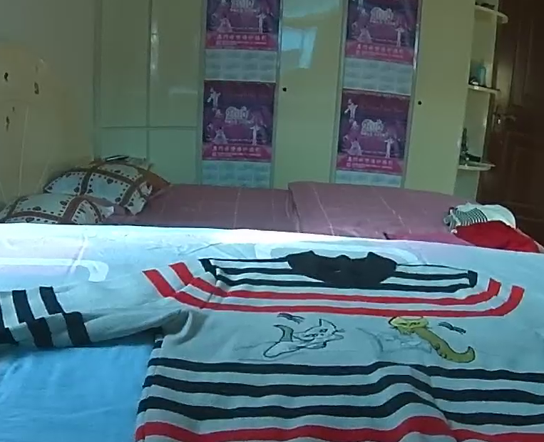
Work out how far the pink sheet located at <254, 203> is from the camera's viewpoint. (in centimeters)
231cm
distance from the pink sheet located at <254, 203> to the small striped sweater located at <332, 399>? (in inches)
74in
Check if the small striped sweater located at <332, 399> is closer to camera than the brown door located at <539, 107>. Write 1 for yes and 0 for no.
1
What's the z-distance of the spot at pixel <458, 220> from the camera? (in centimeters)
200cm
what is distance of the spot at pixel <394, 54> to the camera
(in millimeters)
2987mm
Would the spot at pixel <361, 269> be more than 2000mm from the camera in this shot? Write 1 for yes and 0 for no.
0
